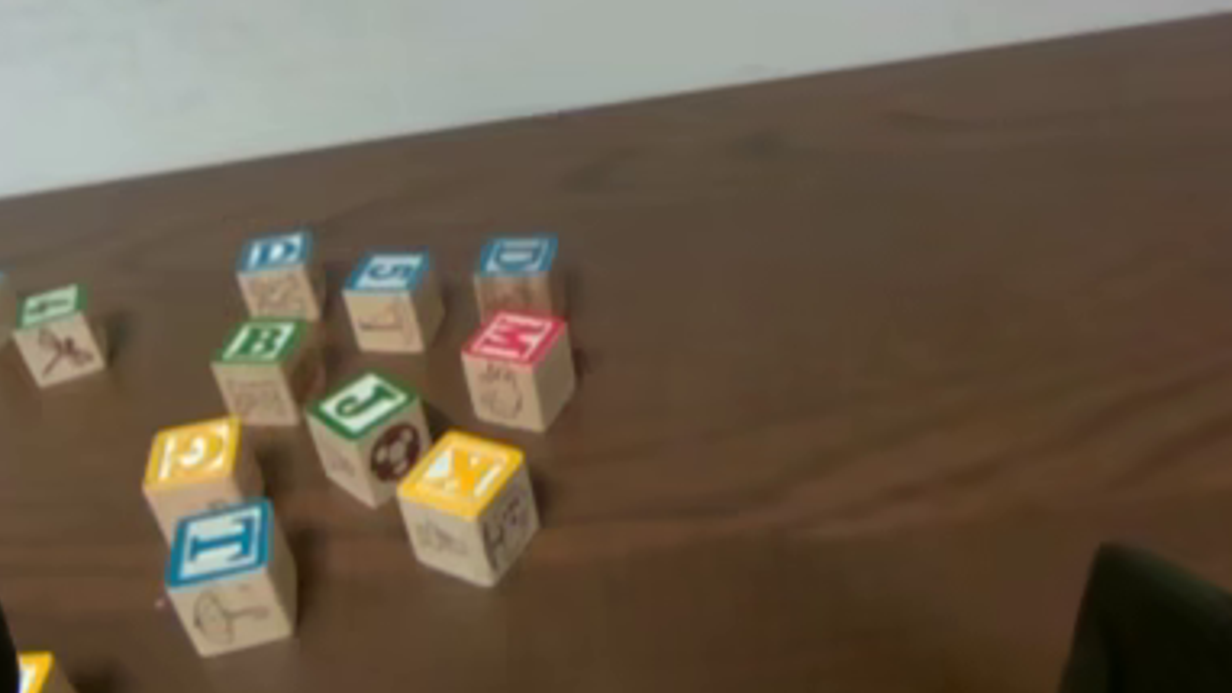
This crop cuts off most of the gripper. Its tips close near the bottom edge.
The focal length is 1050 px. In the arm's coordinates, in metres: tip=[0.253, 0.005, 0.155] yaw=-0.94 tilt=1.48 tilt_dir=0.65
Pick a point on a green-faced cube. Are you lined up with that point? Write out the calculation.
Green-faced cube: at (372, 433)
Spot straight below the gripper: below the image
Gap right in the image ≈ -0.073 m
Gap up in the image ≈ 0.210 m
Image right, in the arm's axes = (cos(yaw), sin(yaw)) = (cos(-0.94), sin(-0.94)) = (0.590, -0.808)
Image up, in the arm's axes = (-sin(yaw), cos(yaw)) = (0.808, 0.590)
Move = gap right × image right + gap up × image up = -0.073 × (0.590, -0.808) + 0.210 × (0.808, 0.590) = (0.127, 0.183) m
Target = tip + move = (0.253, 0.005) + (0.127, 0.183) = (0.380, 0.188) m
Distance to move = √(0.127² + 0.183²) = 0.223 m
Lined up (within 0.02 m)? 0.223 ≥ 0.02, so no
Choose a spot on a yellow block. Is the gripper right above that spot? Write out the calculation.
Yellow block: at (472, 465)
Spot straight below the gripper: below the image
Gap right in the image ≈ -0.039 m
Gap up in the image ≈ 0.186 m
Image right, in the arm's axes = (cos(yaw), sin(yaw)) = (cos(-0.94), sin(-0.94)) = (0.590, -0.808)
Image up, in the arm's axes = (-sin(yaw), cos(yaw)) = (0.808, 0.590)
Move = gap right × image right + gap up × image up = -0.039 × (0.590, -0.808) + 0.186 × (0.808, 0.590) = (0.127, 0.141) m
Target = tip + move = (0.253, 0.005) + (0.127, 0.141) = (0.380, 0.146) m
Distance to move = √(0.127² + 0.141²) = 0.190 m
Lined up (within 0.02 m)? 0.190 ≥ 0.02, so no
